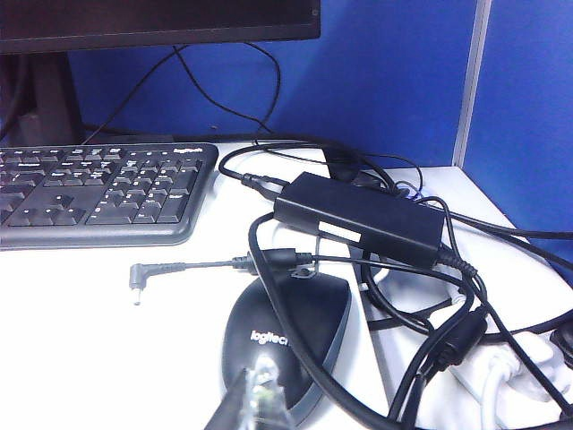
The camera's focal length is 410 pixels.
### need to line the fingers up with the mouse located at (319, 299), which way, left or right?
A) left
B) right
B

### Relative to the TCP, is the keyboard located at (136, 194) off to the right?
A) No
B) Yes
A

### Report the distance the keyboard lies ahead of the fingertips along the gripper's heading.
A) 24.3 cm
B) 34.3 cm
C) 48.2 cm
A

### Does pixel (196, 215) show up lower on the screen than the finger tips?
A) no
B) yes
A

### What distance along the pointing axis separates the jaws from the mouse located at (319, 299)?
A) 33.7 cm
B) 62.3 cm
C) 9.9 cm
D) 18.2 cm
C

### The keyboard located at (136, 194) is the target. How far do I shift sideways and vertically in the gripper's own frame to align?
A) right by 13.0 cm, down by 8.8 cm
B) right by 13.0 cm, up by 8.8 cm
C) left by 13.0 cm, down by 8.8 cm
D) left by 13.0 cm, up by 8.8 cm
C

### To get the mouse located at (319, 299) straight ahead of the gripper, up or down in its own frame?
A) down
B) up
A

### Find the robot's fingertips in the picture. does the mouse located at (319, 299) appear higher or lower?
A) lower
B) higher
B

